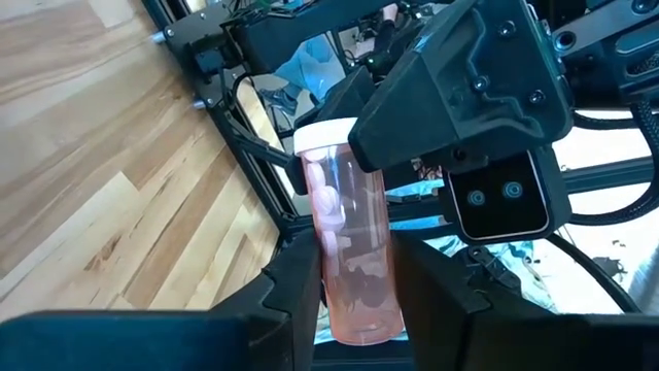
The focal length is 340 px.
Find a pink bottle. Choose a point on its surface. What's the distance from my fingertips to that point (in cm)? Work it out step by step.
Where the fingertips would meet: at (362, 246), depth ~ 11.0 cm
Pink bottle: at (354, 294), depth ~ 9.7 cm
Forward = object depth - fingertip depth = 9.7 - 11.0 = -1.3 cm
Right of the fingertips ~ -0.3 cm
Down from the fingertips ~ 1.2 cm
Total distance = sqrt(forward**2 + right**2 + down**2) = sqrt((-1.3)**2 + (-0.3)**2 + 1.2**2) = 1.8 cm
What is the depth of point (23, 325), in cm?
3.4
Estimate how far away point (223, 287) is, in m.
0.504
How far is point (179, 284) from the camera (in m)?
0.426
